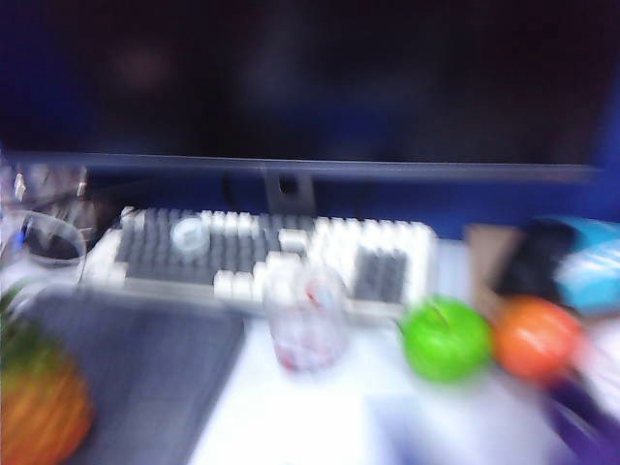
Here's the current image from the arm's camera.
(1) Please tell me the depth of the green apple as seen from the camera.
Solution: 39.2 centimetres.
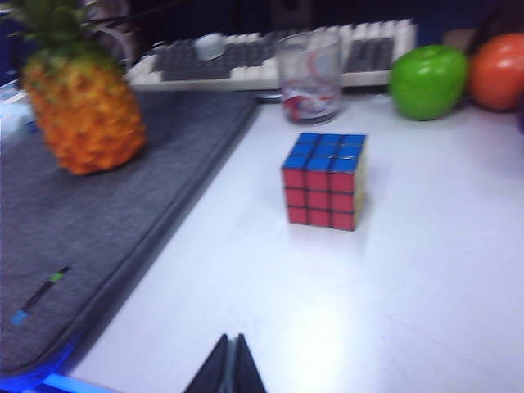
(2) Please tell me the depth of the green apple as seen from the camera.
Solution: 38.5 centimetres.
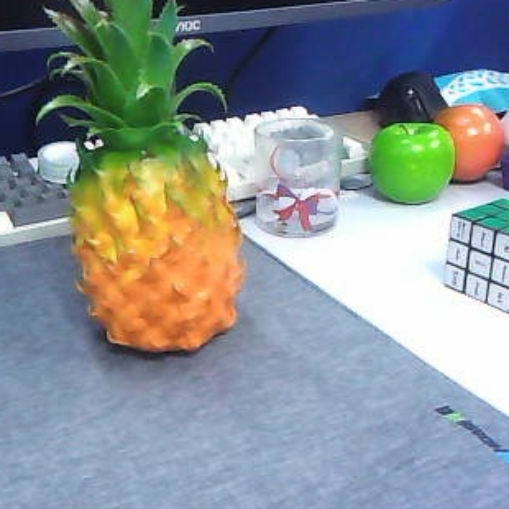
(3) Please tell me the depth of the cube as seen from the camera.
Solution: 51.3 centimetres.
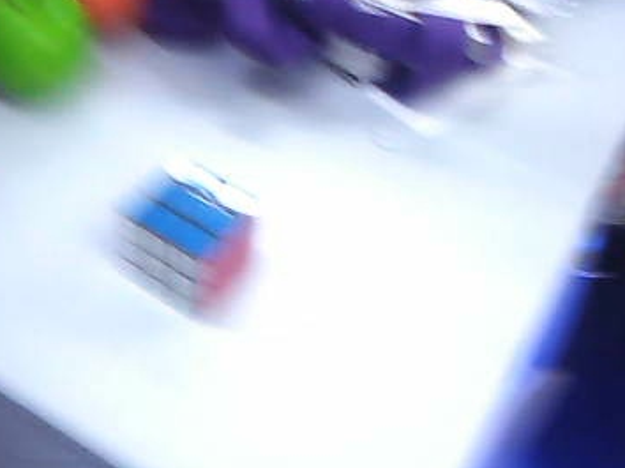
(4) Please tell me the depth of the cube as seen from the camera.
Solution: 43.1 centimetres.
